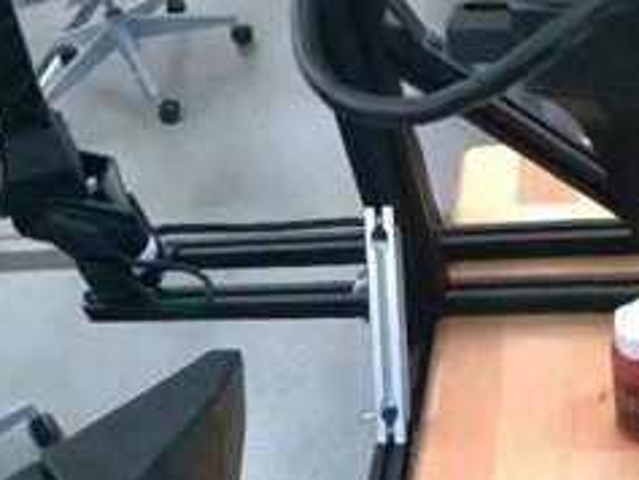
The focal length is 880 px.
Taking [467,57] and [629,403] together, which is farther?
[629,403]

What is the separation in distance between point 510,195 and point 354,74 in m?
0.251

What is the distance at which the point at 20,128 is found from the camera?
2.005 feet

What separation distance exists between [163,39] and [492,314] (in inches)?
99.30

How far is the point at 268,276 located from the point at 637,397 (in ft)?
1.069

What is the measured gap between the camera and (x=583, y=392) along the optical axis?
552mm

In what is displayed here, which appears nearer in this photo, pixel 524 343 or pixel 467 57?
pixel 467 57

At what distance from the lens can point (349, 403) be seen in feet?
5.435

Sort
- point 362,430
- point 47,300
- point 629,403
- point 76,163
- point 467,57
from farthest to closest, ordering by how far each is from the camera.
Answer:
1. point 47,300
2. point 362,430
3. point 76,163
4. point 629,403
5. point 467,57

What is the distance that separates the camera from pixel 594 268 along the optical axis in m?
0.615

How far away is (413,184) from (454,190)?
19.5cm

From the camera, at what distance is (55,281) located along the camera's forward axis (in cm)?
218.2

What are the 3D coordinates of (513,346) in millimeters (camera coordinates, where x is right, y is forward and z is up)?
(134, 595, -73)

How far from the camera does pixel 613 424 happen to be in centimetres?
53.0

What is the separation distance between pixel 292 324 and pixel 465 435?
1296 mm

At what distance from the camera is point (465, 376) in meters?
0.590

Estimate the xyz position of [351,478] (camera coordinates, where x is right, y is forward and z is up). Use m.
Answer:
(0.060, 1.537, -0.419)

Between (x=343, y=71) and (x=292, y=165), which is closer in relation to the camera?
(x=343, y=71)

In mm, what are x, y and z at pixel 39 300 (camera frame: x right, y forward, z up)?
(-669, 2146, -146)

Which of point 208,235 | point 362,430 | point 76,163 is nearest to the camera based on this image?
point 76,163

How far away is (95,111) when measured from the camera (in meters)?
2.727

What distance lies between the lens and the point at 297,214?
2.096 metres

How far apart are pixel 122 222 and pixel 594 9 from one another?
1.626 ft
